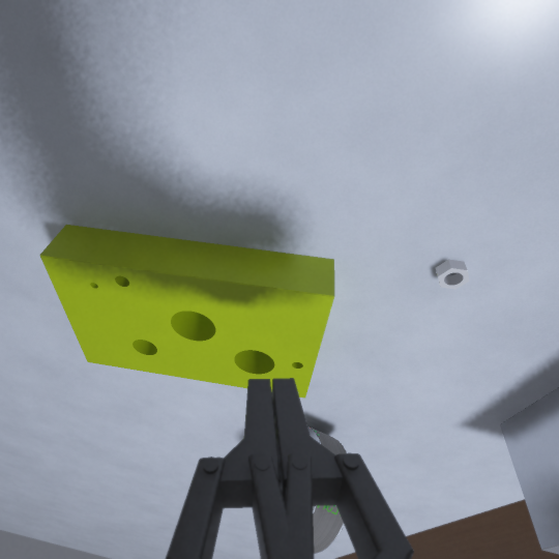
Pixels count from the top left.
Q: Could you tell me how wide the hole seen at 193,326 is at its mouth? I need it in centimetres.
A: 2.6 centimeters
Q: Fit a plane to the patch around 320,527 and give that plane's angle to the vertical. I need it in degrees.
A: 52°
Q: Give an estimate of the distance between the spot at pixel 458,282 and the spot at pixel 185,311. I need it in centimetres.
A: 14.8 centimeters
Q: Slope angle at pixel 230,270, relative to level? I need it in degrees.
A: 90°
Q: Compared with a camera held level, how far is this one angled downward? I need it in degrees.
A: 47°
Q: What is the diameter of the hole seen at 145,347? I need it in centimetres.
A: 1.6 centimeters
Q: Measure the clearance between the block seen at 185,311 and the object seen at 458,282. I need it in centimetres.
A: 4.9 centimeters
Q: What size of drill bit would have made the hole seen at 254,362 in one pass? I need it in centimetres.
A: 2.4 centimeters
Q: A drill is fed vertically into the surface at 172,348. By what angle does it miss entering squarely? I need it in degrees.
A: 0°
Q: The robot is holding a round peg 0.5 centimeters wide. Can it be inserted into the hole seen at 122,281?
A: yes
